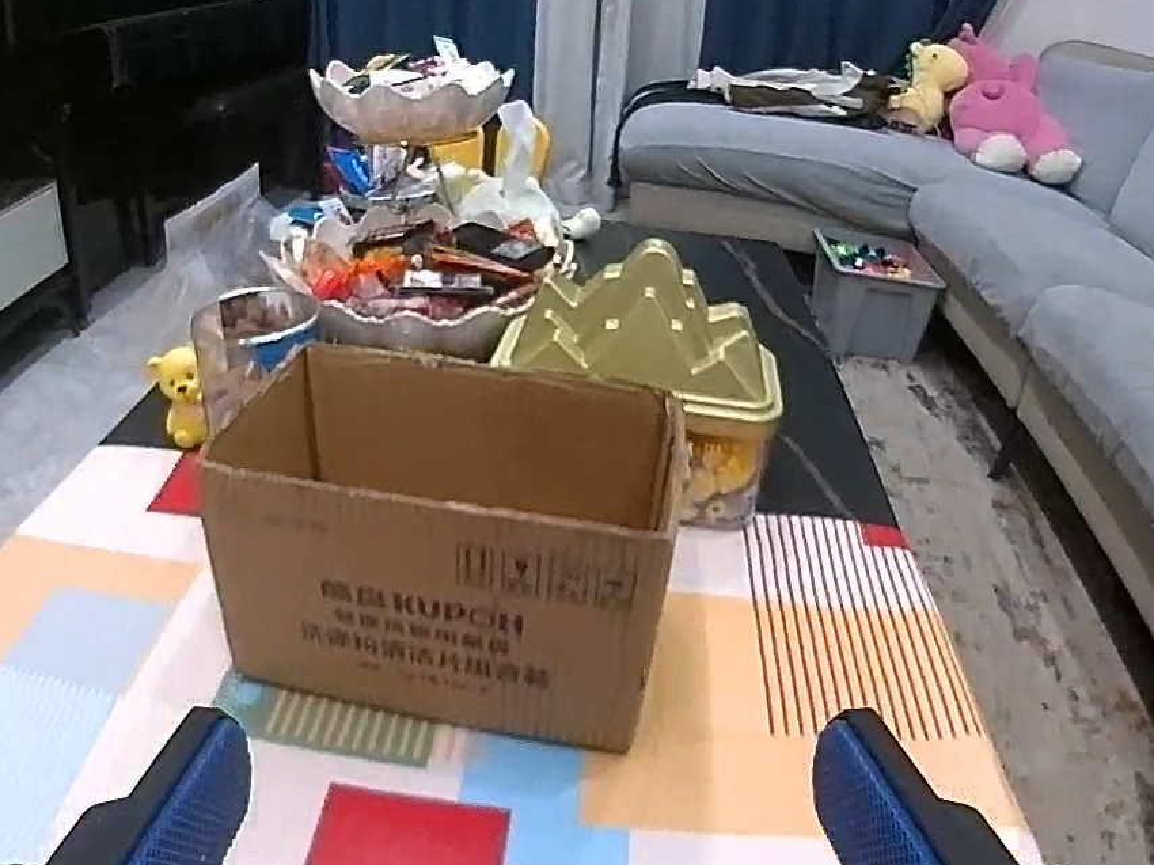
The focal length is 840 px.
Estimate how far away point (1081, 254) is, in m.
1.326
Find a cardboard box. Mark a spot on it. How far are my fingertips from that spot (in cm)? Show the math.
Where the fingertips would meet: pixel (539, 712), depth ≈ 12.9 cm
Cardboard box: pixel (425, 535), depth ≈ 37.2 cm
Ahead = object depth - fingertip depth = 37.2 - 12.9 = 24.3 cm
Right of the fingertips ≈ -4.9 cm
Down from the fingertips ≈ -1.3 cm
Distance = sqrt(ahead^2 + right^2 + down^2) = sqrt(24.3^2 + (-4.9)^2 + (-1.3)^2) = 24.8 cm
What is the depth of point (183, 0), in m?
2.156
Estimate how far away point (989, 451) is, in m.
1.493
